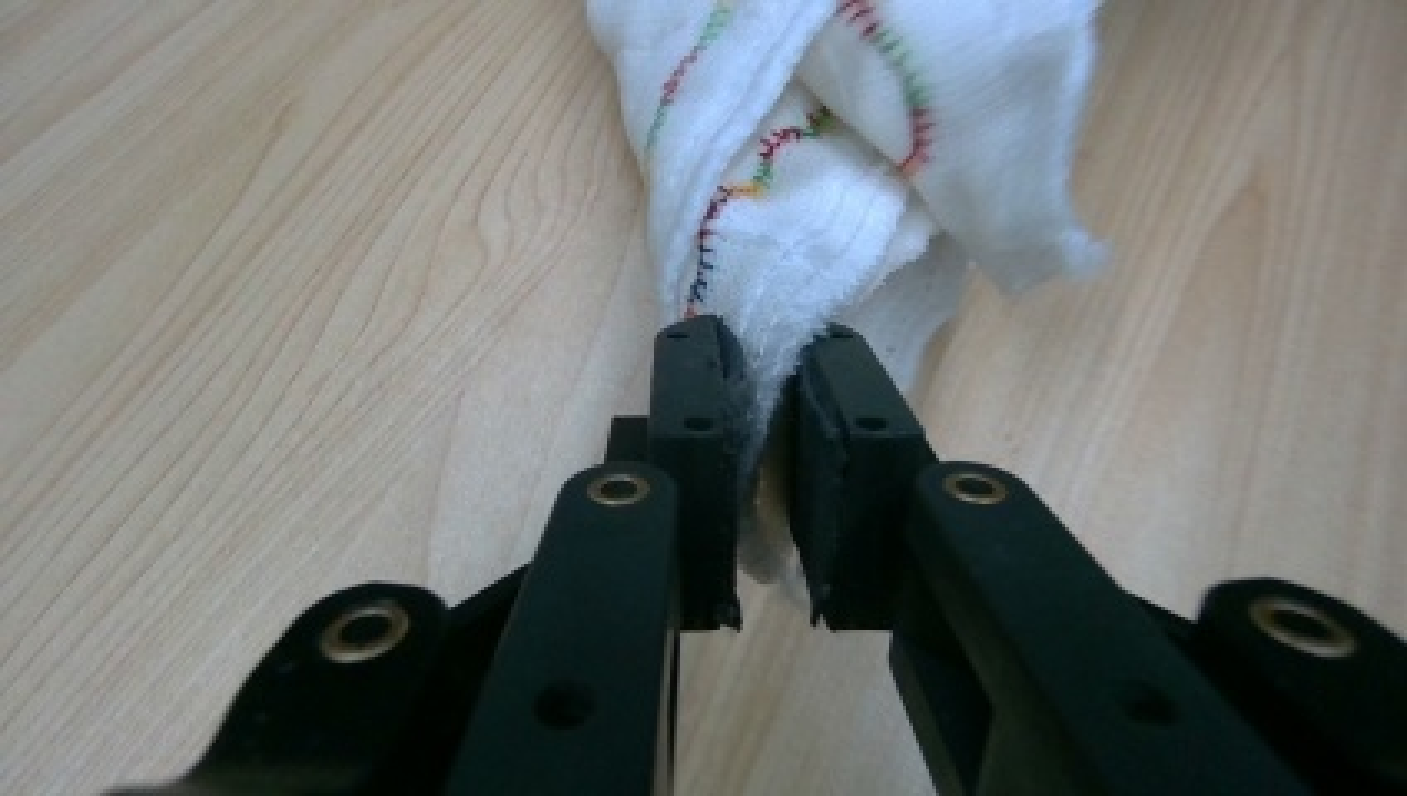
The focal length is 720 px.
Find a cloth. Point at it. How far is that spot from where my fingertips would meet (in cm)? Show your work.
Where the fingertips would meet: pixel (768, 411), depth ~ 11.2 cm
Cloth: pixel (851, 127), depth ~ 11.7 cm
Ahead = object depth - fingertip depth = 11.7 - 11.2 = 0.5 cm
Right of the fingertips ~ 1.4 cm
Down from the fingertips ~ -4.6 cm
Total distance = sqrt(ahead**2 + right**2 + down**2) = sqrt(0.5**2 + 1.4**2 + (-4.6)**2) = 4.8 cm
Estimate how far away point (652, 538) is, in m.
0.07
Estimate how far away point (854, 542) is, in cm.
8.3
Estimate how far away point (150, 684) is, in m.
0.13
